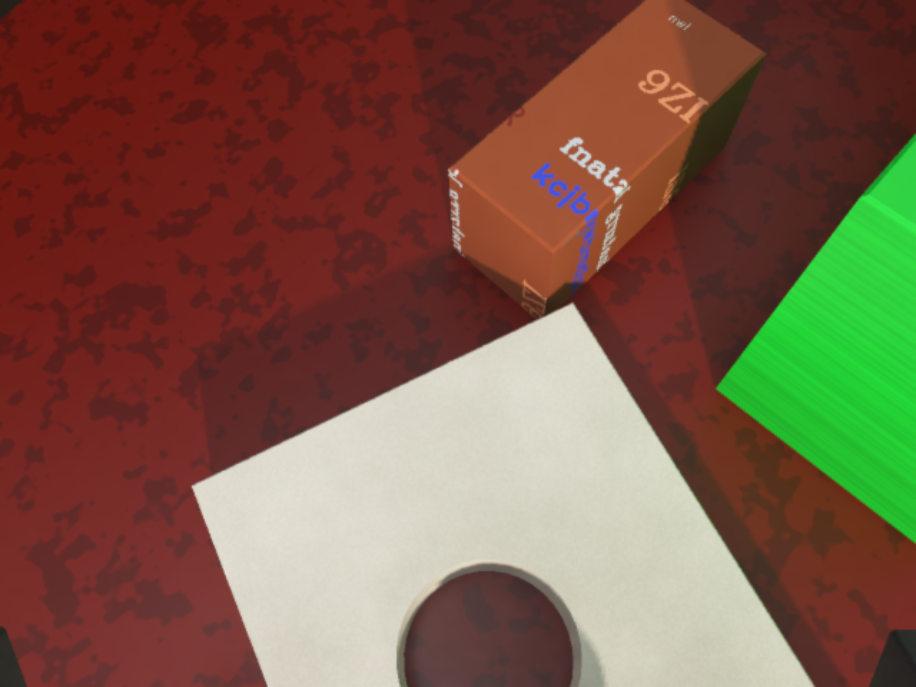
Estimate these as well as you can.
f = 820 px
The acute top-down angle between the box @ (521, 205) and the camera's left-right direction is 45 deg.
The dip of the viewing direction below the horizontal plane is 67 deg.
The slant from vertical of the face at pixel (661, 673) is 90 deg.
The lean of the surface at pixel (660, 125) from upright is 90 deg.
